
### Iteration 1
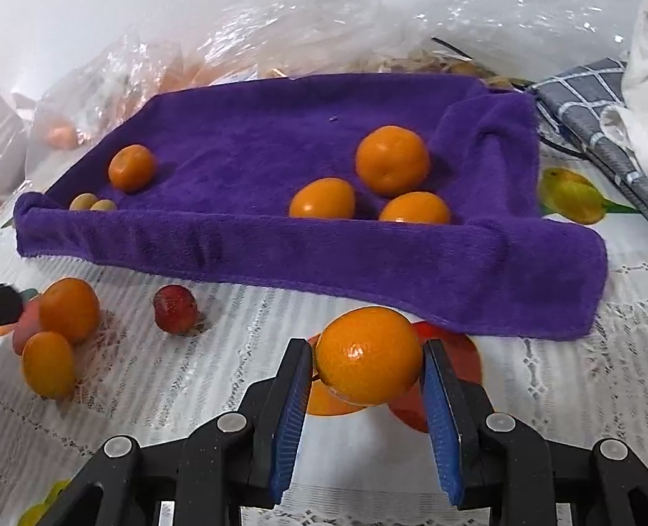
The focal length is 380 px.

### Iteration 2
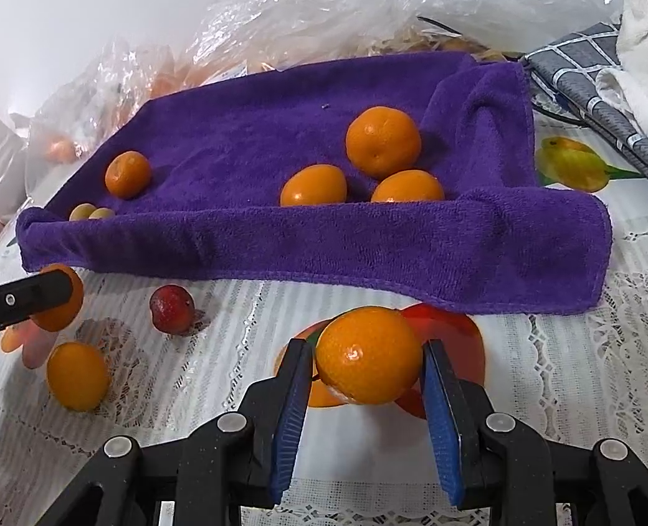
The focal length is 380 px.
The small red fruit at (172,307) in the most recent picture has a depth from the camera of 17.1cm.
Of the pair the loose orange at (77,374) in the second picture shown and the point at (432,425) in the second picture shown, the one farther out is the loose orange at (77,374) in the second picture shown.
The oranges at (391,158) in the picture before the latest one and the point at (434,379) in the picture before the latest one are 13.9cm apart.
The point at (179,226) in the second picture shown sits 18.5cm from the camera.
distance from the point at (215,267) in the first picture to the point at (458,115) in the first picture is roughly 18.2cm
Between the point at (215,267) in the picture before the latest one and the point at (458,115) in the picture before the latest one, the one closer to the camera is the point at (215,267) in the picture before the latest one.
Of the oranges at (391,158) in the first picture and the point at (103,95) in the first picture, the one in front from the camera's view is the oranges at (391,158) in the first picture.
